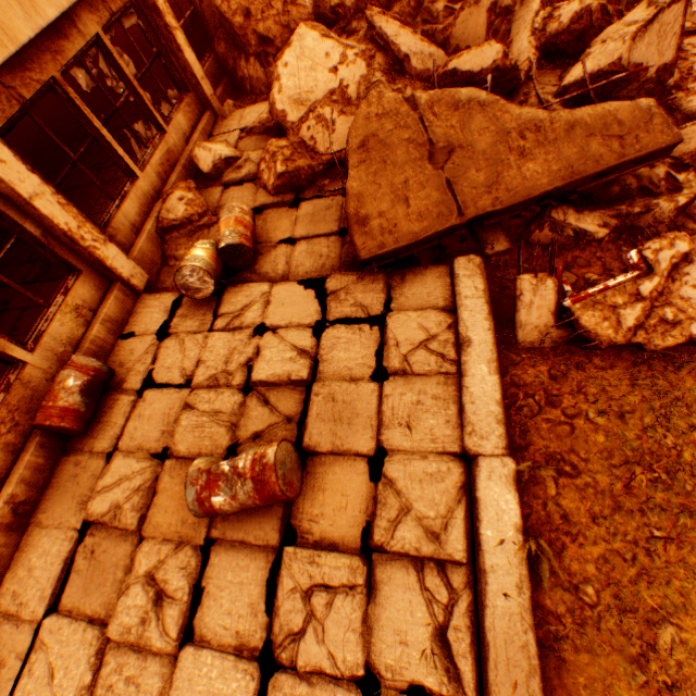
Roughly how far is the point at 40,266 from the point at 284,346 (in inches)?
213

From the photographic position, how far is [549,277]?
355cm

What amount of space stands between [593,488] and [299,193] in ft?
19.2

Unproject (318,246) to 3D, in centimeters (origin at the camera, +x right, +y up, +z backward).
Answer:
(-47, 159, -543)

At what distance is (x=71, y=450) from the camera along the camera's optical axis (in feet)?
14.8

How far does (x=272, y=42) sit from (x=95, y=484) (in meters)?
8.88

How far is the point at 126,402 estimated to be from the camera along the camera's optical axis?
467cm

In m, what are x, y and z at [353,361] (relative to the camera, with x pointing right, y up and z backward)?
(0.07, -0.16, -4.09)

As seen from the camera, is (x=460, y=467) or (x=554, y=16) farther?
(x=554, y=16)

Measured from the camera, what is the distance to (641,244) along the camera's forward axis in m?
3.33

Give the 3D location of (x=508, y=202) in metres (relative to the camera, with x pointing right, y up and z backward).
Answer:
(1.86, 1.68, -4.03)

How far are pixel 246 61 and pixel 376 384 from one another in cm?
841

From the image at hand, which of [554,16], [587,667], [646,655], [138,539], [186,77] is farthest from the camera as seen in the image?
[186,77]

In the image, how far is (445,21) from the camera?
242 inches

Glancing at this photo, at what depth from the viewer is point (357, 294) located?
4543 mm

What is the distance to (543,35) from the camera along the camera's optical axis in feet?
16.4

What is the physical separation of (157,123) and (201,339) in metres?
4.76

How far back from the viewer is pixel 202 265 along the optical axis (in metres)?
4.74

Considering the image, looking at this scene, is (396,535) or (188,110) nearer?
(396,535)

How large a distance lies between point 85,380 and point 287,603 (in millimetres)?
3616

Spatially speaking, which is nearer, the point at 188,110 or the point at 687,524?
the point at 687,524

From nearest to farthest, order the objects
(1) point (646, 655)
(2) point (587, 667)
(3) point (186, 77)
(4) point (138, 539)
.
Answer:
1. (1) point (646, 655)
2. (2) point (587, 667)
3. (4) point (138, 539)
4. (3) point (186, 77)

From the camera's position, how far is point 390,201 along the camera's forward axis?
166 inches
